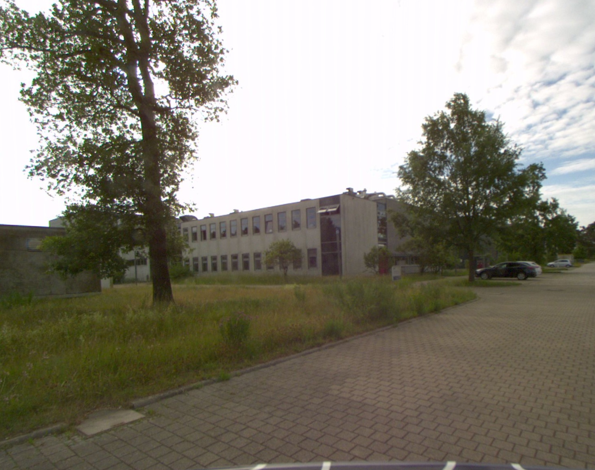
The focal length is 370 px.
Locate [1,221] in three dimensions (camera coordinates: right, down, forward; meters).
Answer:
(-14.66, -0.56, 19.96)

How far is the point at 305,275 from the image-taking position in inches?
1318

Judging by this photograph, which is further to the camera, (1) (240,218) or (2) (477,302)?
(1) (240,218)

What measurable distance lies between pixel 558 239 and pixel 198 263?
46138mm

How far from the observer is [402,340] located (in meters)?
7.51

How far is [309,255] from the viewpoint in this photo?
36.2 m

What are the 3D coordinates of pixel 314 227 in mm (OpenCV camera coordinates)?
(1816, -636, 36009)

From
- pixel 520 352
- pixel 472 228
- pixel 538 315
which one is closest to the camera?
pixel 520 352

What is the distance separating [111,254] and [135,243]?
2.17 m

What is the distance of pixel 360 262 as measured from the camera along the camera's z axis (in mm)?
34938

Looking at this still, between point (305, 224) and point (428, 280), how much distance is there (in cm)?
1335

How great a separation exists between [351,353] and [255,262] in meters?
35.3

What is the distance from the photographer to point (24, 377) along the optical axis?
16.8 feet

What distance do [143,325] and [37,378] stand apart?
3.65 metres

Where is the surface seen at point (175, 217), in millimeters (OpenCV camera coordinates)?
(-4256, -547, 13619)

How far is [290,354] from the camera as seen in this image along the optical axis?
20.1 feet

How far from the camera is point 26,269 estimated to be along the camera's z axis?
2021 cm

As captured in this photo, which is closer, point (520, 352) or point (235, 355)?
point (235, 355)

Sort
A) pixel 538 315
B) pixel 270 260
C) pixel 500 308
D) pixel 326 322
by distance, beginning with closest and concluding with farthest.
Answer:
pixel 326 322, pixel 538 315, pixel 500 308, pixel 270 260

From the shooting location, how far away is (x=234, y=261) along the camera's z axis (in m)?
43.8

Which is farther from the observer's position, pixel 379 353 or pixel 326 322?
pixel 326 322

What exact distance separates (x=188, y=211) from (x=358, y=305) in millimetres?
7216

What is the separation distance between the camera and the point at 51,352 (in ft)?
21.9
